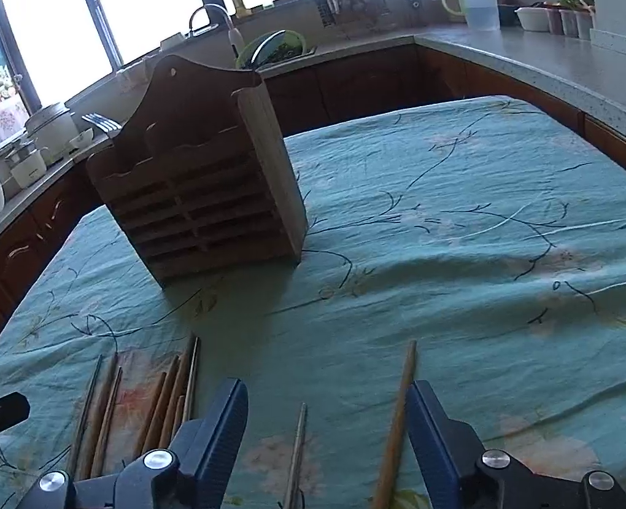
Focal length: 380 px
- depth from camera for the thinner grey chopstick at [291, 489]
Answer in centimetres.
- 14 cm
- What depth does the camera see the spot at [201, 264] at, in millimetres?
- 289 mm
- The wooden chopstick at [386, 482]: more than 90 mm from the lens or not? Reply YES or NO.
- YES
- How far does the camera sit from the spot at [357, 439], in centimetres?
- 15 cm
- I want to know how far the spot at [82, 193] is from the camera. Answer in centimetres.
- 133 cm
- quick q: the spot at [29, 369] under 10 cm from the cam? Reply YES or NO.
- NO
